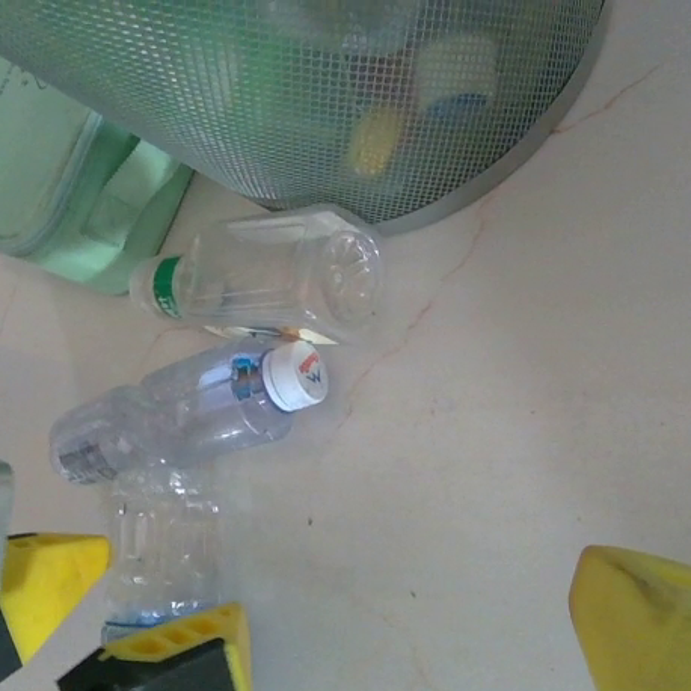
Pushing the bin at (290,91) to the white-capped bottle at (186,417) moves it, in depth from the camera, farther
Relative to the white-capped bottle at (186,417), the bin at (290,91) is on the right in the image.
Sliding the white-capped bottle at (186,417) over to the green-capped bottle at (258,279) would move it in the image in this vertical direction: up.
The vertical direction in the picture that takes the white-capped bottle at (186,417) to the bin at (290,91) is up.
